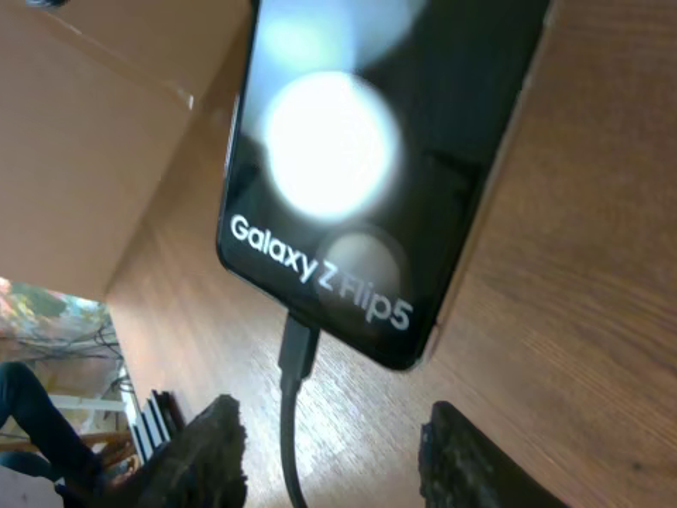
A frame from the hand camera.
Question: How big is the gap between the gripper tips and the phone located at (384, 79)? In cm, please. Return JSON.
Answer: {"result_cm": 7.1}

